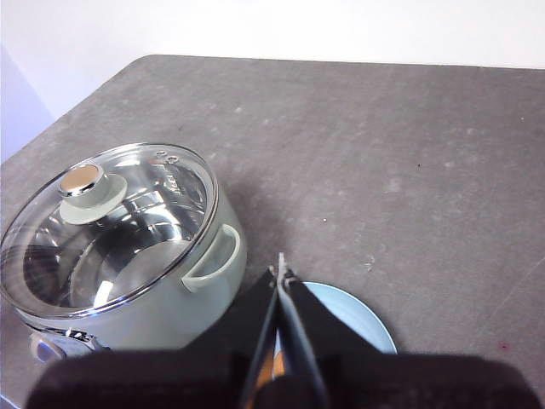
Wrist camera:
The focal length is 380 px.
### Let me know the depth of the plate at (358,319). I need it in centimetres.
40.7

### At what distance from the camera does the spot at (135,344) appear in centimetres?
37.6

### In this picture, how far from the camera is the steamer at (204,285) in centimetres?
37.6

### How far into the scene is the spot at (519,177), counting from the camera in centimetres?
50.7

### What's the range from the camera to the spot at (110,202) in centimetres?
39.6

